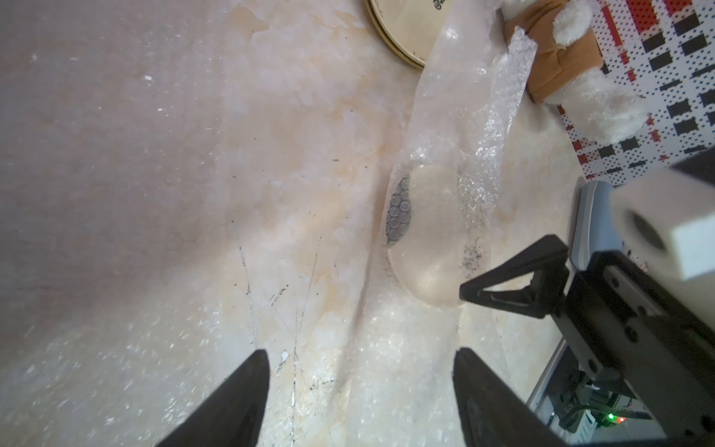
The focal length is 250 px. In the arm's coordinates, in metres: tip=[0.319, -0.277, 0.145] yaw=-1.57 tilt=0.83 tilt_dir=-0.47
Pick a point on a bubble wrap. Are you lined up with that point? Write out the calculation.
Bubble wrap: pixel (423, 328)
Going straight down, the gripper lands at: (290, 322)
Error right in the picture ≈ 0.139 m
Error up in the picture ≈ -0.013 m
Picture right, in the arm's axes = (cos(yaw), sin(yaw)) = (cos(-1.57), sin(-1.57)) = (0.001, -1.000)
Picture up, in the arm's axes = (-sin(yaw), cos(yaw)) = (1.000, 0.001)
Move = error right · picture right + error up · picture up = 0.139 · (0.001, -1.000) + (-0.013) · (1.000, 0.001) = (-0.013, -0.139) m
Goal = tip + move = (0.319, -0.277) + (-0.013, -0.139) = (0.306, -0.416) m
Distance to move = √((-0.013)² + (-0.139)²) = 0.140 m
Lined up (within 0.02 m)? 0.140 ≥ 0.02, so no
